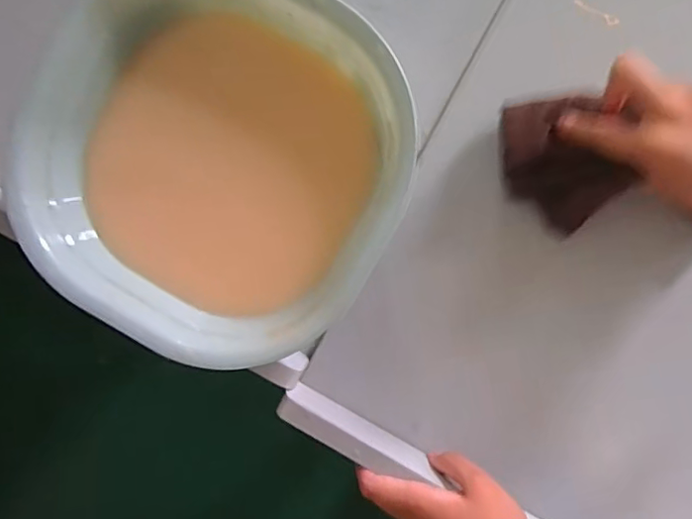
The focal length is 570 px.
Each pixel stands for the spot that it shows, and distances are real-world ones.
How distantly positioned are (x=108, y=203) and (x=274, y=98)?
135 mm

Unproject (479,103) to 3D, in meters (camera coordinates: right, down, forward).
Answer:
(0.095, -0.111, 0.398)

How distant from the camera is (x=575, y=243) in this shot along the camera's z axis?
1.295 feet

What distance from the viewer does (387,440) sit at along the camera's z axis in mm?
414

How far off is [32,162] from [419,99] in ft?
0.860

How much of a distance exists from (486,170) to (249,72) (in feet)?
0.572

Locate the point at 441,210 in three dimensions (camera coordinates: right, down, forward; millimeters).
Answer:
(68, -35, 403)

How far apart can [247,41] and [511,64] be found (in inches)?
7.18

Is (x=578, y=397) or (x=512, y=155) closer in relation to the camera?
(x=512, y=155)

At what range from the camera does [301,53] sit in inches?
14.58

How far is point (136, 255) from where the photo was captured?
40.3 cm

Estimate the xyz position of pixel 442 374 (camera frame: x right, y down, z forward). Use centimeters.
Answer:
(7.1, 8.5, 41.5)

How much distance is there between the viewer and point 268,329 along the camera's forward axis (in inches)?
14.90

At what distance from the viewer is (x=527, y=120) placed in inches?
14.52

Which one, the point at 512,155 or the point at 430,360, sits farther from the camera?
the point at 430,360

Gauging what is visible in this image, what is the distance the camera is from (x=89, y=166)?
39.5 cm

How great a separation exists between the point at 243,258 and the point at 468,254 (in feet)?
0.523

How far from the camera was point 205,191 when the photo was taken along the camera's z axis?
398 millimetres

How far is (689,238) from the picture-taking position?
378 mm

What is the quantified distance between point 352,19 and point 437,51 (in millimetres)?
97
